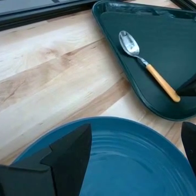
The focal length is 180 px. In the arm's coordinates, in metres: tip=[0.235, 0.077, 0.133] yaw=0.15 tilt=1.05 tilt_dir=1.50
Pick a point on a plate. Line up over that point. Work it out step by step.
Plate: at (129, 158)
Where the gripper would land: (85, 184)
Offset right in the picture ≈ 0.057 m
Offset up in the picture ≈ 0.037 m
Picture right, in the arm's axes = (cos(yaw), sin(yaw)) = (cos(0.15), sin(0.15)) = (0.989, 0.149)
Picture up, in the arm's axes = (-sin(yaw), cos(yaw)) = (-0.149, 0.989)
Move = offset right · picture right + offset up · picture up = 0.057 · (0.989, 0.149) + 0.037 · (-0.149, 0.989) = (0.051, 0.045) m
Goal = tip + move = (0.235, 0.077) + (0.051, 0.045) = (0.286, 0.122) m
Distance to move = √(0.051² + 0.045²) = 0.068 m
Lined up already (within 0.02 m)? 0.068 ≥ 0.02, so no
